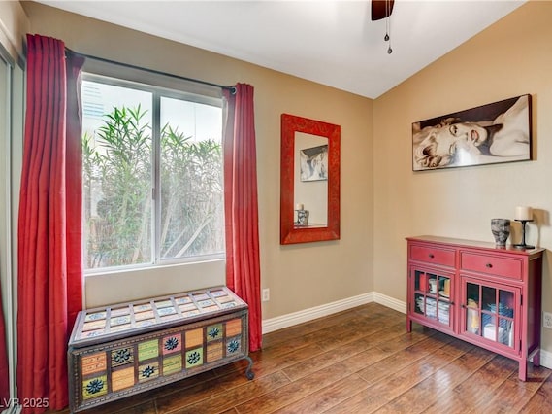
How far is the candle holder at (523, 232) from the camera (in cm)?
219.5
